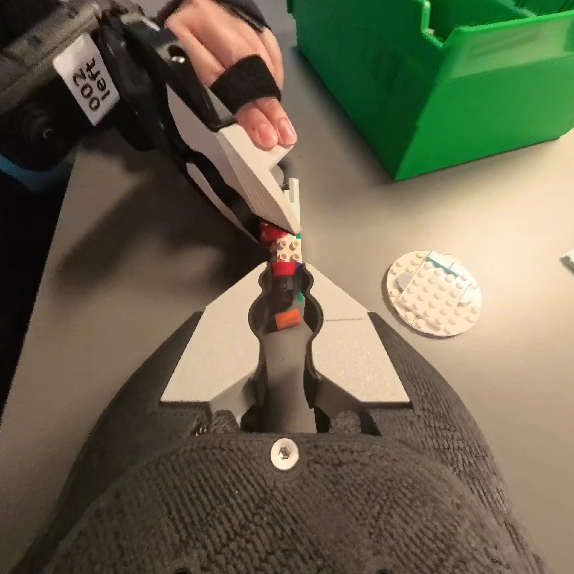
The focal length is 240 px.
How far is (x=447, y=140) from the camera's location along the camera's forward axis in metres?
0.188

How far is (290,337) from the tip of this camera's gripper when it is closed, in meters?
0.047

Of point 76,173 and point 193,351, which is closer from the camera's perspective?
point 193,351

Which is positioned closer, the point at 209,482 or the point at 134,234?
the point at 209,482

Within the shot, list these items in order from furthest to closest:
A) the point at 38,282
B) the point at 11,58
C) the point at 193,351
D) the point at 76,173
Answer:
the point at 76,173, the point at 38,282, the point at 11,58, the point at 193,351

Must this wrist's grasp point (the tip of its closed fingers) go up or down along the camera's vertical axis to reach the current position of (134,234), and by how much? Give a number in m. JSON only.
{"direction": "up", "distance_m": 0.029}

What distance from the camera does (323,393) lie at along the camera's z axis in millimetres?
70

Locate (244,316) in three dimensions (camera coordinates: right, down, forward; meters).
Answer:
(-0.017, 0.011, 0.093)

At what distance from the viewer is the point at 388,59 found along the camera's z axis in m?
0.173

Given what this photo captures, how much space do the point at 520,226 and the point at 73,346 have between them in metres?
0.341

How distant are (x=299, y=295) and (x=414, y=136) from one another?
5.63 inches

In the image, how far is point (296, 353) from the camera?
154 millimetres

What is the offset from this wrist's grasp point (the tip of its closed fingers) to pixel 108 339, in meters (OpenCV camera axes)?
(-0.117, 0.048, 0.006)

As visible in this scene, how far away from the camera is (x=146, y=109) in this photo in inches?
6.16

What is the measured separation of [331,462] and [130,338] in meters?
0.158

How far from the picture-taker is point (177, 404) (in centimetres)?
6.4

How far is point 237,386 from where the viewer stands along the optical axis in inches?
2.68

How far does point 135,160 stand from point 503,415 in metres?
0.347

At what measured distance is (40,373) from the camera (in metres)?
0.150

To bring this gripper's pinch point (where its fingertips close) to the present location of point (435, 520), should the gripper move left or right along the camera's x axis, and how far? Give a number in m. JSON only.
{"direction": "right", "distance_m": 0.026}

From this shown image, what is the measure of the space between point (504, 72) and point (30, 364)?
34.6cm

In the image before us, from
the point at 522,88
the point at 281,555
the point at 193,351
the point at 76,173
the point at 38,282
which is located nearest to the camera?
the point at 281,555

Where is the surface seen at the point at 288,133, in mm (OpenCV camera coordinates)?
(1, -91, 144)

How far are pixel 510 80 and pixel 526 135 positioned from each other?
0.096 m

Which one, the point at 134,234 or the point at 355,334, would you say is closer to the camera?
the point at 355,334

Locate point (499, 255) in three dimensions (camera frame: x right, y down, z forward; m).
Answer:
(0.161, -0.024, 0.183)

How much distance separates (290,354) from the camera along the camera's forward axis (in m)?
0.154
